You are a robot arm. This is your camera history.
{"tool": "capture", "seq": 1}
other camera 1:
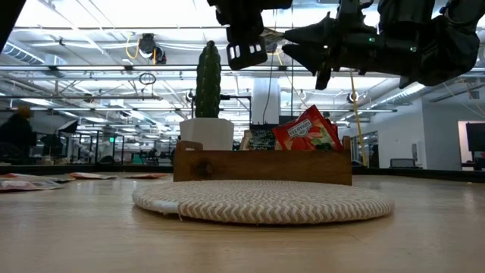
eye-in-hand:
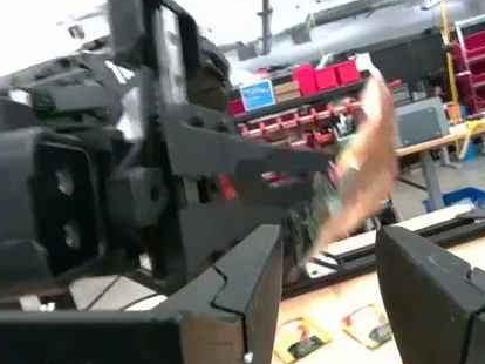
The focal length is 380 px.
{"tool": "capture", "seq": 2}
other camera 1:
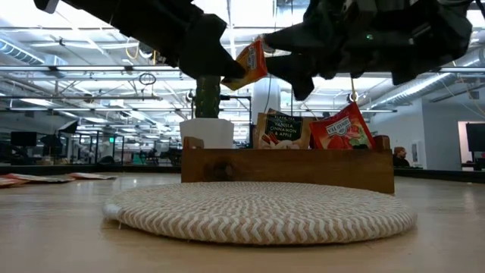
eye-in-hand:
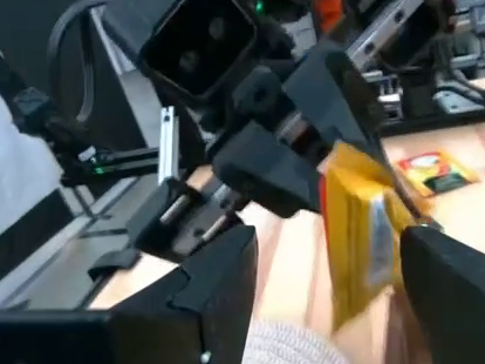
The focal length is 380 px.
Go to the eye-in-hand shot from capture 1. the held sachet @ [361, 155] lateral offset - right 16 mm
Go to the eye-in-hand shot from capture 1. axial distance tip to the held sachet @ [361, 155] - 41 mm
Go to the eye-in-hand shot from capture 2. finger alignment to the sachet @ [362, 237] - right 10 mm and down 1 mm
